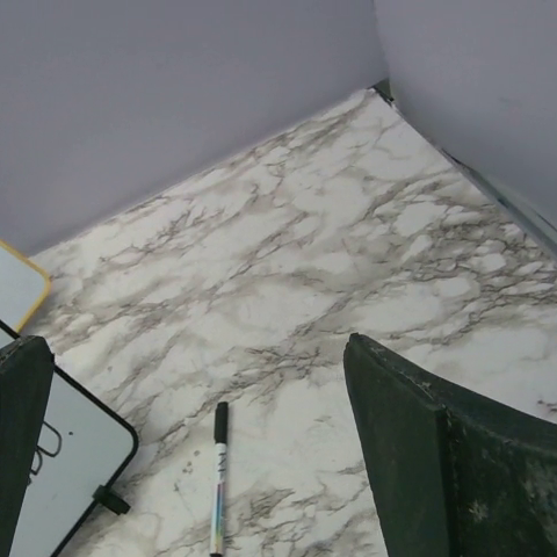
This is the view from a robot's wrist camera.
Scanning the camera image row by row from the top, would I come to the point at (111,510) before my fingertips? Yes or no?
no

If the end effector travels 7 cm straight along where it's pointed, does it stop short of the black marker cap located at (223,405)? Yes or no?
yes

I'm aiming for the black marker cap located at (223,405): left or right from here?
right

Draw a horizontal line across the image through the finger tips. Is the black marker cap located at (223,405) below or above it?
below

